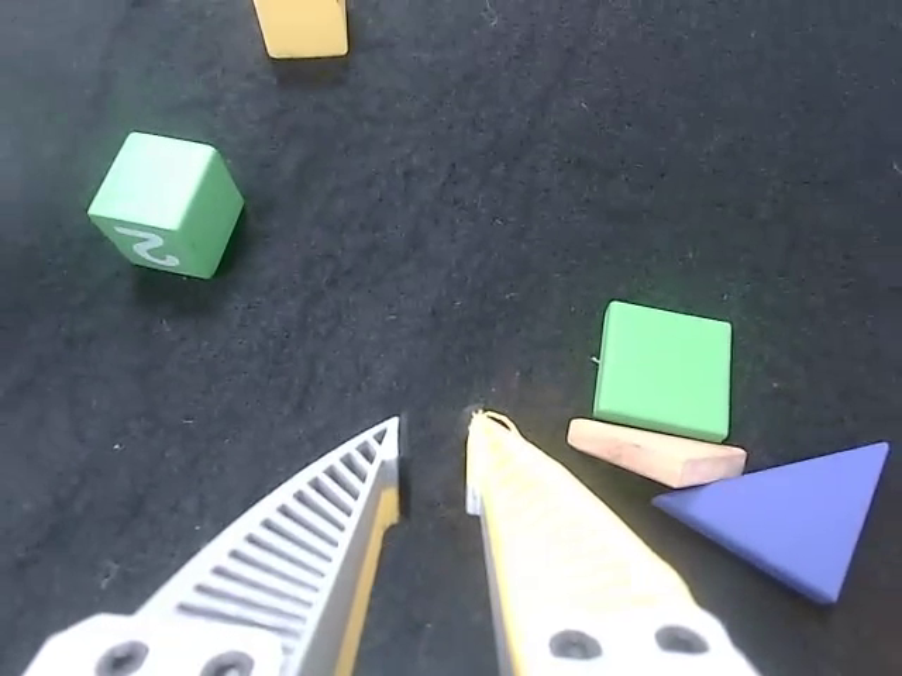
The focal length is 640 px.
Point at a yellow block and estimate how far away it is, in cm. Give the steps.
Location: (299, 27)
Opposite edges: (261, 30), (347, 30)
Apparent size = 347 - 261 = 86 px
Actual size ≈ 2.9 cm
Depth = focal length × actual size / apparent size = 640 × 2.9 / 86 = 21.6 cm
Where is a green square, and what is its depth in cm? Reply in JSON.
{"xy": [664, 371], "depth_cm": 17.3}
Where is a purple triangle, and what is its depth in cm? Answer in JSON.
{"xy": [792, 516], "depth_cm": 15.8}
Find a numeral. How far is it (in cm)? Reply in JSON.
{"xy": [150, 247], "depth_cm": 18.2}
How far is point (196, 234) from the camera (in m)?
0.179
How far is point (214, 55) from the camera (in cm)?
22.9
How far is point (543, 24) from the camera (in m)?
0.232
